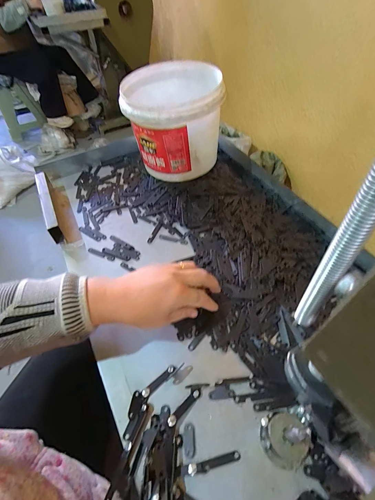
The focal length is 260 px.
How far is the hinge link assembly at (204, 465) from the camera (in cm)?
26.2
